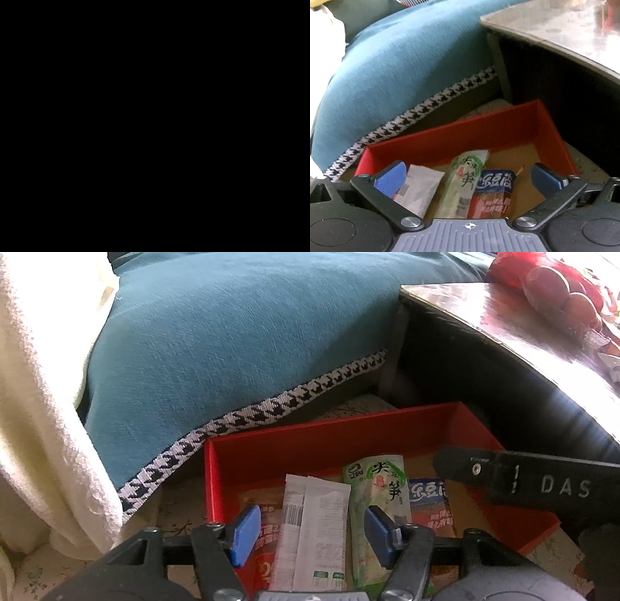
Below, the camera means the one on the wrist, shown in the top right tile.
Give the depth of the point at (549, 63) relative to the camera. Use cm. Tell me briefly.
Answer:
The point at (549, 63) is at a depth of 20.2 cm.
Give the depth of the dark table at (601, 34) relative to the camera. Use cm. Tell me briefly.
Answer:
The dark table at (601, 34) is at a depth of 15.6 cm.
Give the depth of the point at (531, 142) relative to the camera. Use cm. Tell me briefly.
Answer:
The point at (531, 142) is at a depth of 28.3 cm.
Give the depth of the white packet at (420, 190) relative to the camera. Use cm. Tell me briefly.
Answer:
The white packet at (420, 190) is at a depth of 26.1 cm.
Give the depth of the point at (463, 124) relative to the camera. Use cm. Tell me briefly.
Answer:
The point at (463, 124) is at a depth of 27.0 cm.
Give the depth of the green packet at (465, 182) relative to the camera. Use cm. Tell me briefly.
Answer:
The green packet at (465, 182) is at a depth of 24.6 cm.
